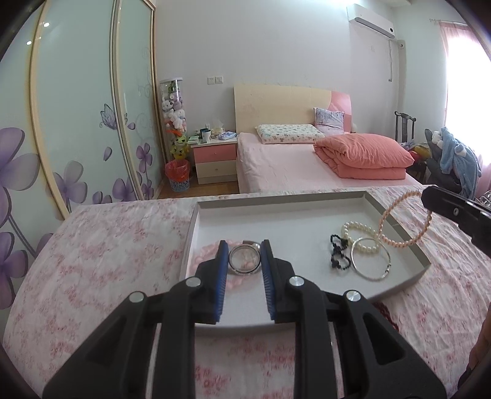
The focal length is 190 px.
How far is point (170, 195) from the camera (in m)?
1.856
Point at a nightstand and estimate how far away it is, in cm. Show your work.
Position in the image: (215, 157)
Opposite edges: (213, 139), (217, 182)
Span in the image = sqrt((217 - 213)^2 + (182 - 139)^2) = 43 px
Actual span ≈ 46.0 cm
Distance from the camera = focal length * actual span / span in the image = 190 * 46.0 / 43 = 203.3 cm
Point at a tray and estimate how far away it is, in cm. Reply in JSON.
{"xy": [299, 225], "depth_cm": 29.6}
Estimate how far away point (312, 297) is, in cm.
6.6
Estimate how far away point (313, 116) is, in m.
1.990
